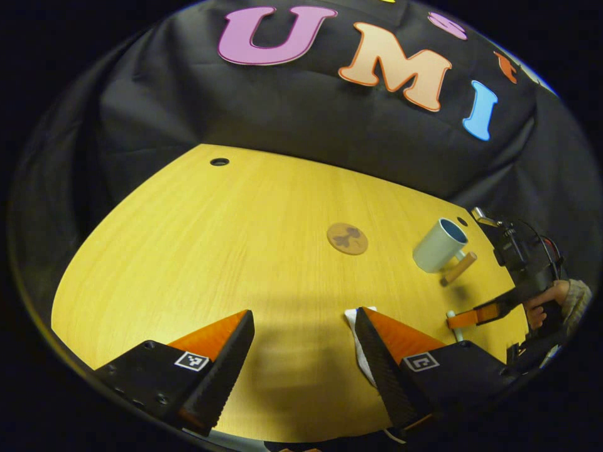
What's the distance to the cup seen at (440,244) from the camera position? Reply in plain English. The distance between the lens and the cup seen at (440,244) is 295mm.
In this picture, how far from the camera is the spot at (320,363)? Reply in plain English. The spot at (320,363) lies at roughly 173mm from the camera.
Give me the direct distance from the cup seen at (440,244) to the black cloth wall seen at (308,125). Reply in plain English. The straight-line distance between the cup seen at (440,244) and the black cloth wall seen at (308,125) is 488mm.
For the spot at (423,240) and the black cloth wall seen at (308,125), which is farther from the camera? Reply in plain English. When the spot at (423,240) and the black cloth wall seen at (308,125) are compared by camera distance, the farther is the black cloth wall seen at (308,125).
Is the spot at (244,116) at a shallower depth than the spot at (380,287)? No.
